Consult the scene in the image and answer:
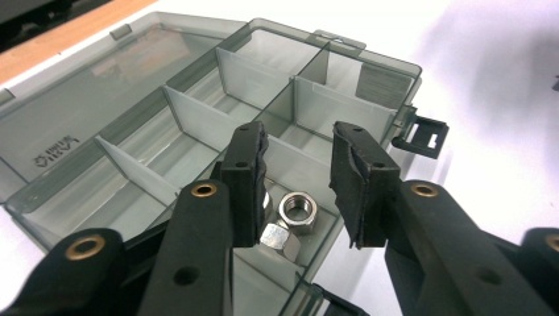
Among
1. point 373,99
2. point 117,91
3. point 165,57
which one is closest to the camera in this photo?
point 373,99

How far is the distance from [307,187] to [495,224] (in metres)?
0.11

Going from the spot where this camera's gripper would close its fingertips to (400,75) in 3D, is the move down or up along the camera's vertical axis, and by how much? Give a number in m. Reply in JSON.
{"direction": "up", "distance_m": 0.049}

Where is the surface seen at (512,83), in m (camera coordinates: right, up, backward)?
(0.189, 0.061, -0.230)

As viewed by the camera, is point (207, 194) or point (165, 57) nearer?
point (207, 194)

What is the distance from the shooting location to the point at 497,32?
27.8 cm

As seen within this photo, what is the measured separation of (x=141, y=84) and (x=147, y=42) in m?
0.07

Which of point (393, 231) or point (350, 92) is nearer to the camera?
point (393, 231)

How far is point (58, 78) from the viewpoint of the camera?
0.25 metres

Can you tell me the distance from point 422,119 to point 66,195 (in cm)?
22.2

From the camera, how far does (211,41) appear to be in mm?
281

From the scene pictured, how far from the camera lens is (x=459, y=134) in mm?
199

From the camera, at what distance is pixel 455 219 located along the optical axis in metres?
0.06

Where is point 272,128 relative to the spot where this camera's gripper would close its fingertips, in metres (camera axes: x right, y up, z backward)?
(-0.009, 0.014, -0.072)

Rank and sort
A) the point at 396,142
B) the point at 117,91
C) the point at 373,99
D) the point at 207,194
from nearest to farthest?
the point at 207,194, the point at 396,142, the point at 373,99, the point at 117,91

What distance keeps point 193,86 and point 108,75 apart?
0.368 feet

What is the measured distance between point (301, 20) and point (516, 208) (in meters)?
0.25

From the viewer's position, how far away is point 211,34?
289 mm

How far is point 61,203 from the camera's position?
17.3 cm

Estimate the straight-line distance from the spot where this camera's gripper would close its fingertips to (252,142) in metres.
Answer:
0.02

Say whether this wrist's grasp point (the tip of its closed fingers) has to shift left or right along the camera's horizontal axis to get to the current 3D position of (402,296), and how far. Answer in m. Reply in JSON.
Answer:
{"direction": "right", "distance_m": 0.026}

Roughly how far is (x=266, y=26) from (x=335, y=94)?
9.4 centimetres

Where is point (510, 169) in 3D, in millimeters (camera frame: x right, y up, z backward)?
(146, -7, -180)

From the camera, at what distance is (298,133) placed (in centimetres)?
20.2

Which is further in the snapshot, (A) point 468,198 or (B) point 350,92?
(B) point 350,92

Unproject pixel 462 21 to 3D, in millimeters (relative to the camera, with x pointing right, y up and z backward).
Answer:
(189, 141, -293)

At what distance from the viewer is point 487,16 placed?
0.30m
